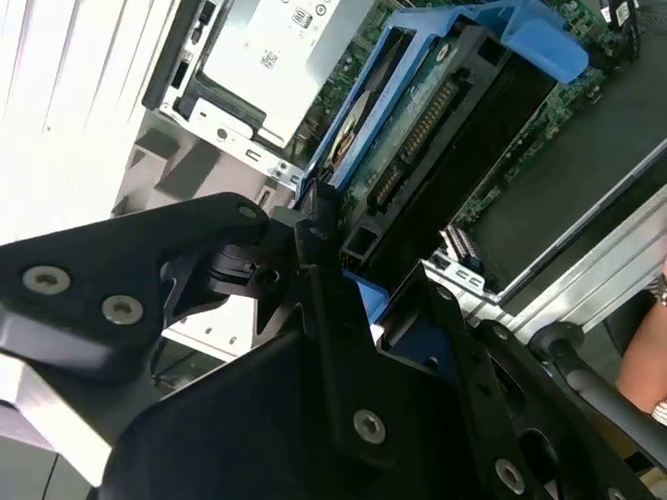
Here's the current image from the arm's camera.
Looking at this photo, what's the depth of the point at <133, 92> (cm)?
44.4 cm
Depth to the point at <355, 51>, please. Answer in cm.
40.6 cm
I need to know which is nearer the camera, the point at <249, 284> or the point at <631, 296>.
the point at <249, 284>
